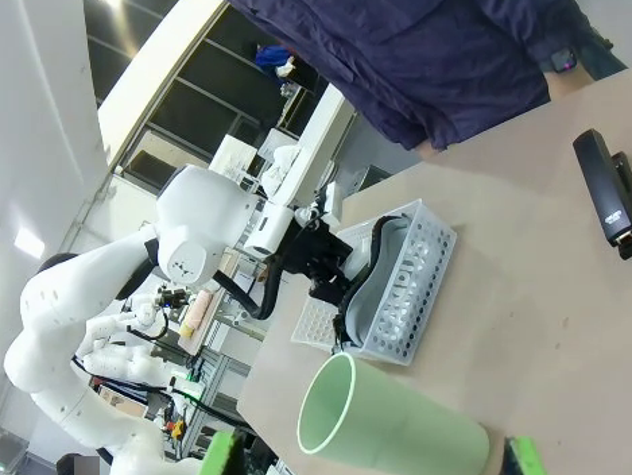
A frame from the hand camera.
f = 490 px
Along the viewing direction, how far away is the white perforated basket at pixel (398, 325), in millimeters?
about 600mm

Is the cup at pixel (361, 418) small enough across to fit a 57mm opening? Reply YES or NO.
NO

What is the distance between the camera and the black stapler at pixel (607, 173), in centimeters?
about 36.4cm

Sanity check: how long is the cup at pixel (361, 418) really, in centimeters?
about 17.3cm

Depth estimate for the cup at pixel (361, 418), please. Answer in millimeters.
about 355mm

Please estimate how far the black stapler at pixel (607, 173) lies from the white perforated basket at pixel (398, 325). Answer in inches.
about 12.4in

